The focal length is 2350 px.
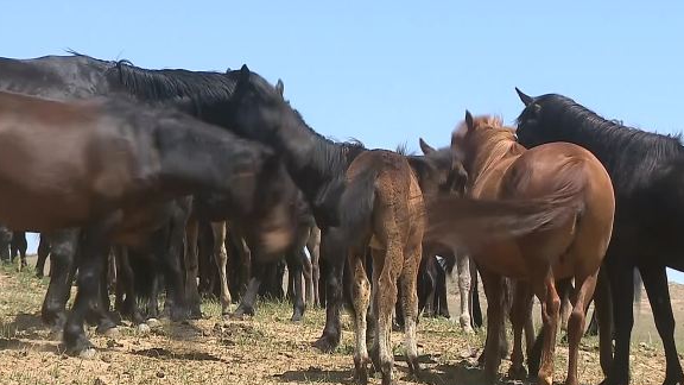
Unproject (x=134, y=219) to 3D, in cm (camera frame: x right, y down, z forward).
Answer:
(-185, 24, 2100)

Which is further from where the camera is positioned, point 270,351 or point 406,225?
point 270,351

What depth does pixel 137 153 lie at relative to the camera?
19.9 meters

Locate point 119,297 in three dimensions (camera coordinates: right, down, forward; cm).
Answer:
(-256, 121, 2705)

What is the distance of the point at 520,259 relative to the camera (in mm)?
18256

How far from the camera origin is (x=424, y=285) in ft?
122

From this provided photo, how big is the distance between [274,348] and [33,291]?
1154 centimetres

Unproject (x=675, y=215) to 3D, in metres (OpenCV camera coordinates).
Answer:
(2.81, 0.20, 19.78)

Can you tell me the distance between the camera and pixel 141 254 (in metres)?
24.5

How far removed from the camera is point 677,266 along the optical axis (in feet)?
66.0

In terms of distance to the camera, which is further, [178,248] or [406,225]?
[178,248]

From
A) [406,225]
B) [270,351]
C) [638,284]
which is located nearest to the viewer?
[406,225]

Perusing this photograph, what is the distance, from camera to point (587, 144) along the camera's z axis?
21560mm

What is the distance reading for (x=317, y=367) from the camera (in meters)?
19.9

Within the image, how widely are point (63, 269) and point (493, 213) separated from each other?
5.15 metres

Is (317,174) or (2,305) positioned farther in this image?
(2,305)

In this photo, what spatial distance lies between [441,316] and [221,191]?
17.2 m

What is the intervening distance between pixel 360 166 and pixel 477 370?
3430 millimetres

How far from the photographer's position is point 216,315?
28.6 m

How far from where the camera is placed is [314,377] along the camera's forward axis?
18.8 m

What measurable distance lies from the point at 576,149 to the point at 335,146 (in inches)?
121

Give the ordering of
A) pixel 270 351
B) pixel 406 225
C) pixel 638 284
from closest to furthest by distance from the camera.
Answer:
pixel 406 225, pixel 270 351, pixel 638 284

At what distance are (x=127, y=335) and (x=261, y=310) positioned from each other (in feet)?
22.6
